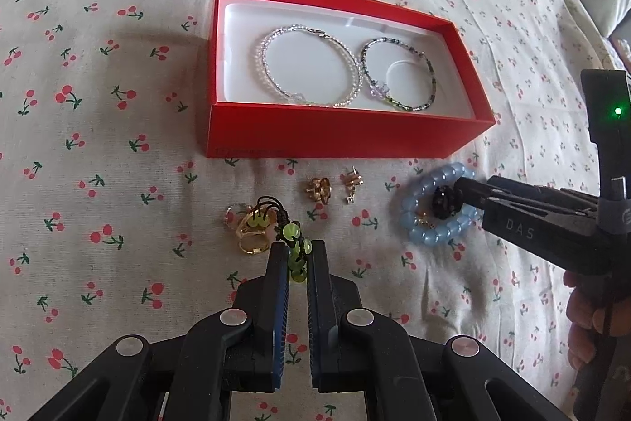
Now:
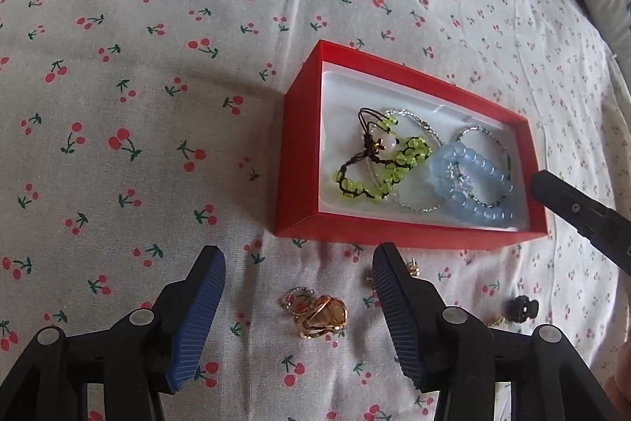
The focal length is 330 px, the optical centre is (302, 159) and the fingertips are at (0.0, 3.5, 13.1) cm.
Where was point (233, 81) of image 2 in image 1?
[158, 34]
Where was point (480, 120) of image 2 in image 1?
[399, 28]
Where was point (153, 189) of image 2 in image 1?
[93, 129]
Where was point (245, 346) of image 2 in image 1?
[189, 266]
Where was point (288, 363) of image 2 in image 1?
[234, 280]
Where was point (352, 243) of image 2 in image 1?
[286, 158]
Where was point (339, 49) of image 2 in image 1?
out of view
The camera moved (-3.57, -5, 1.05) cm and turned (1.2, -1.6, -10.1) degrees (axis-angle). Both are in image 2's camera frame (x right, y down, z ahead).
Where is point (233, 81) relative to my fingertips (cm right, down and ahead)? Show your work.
Match in image 1: (158, 34)
Lens distortion: too large to triangulate
Estimated depth ≈ 19.4 cm
Right of the camera ≈ -4.2 cm
Down from the camera ≈ -4.8 cm
Offset = (right, down, depth) - fingertips = (-4.2, -4.8, 19.4) - (0.0, 3.5, 13.1) = (-4.2, -8.3, 6.3) cm
If I closed now, would that point be between the fingertips? no
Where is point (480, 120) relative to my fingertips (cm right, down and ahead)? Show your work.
Match in image 1: (399, 28)
Lens distortion: too large to triangulate
Estimated depth ≈ 21.7 cm
Right of the camera ≈ 13.1 cm
Down from the camera ≈ -2.9 cm
Offset = (right, down, depth) - fingertips = (13.1, -2.9, 21.7) - (0.0, 3.5, 13.1) = (13.1, -6.4, 8.6) cm
If I closed now, would that point be between the fingertips? no
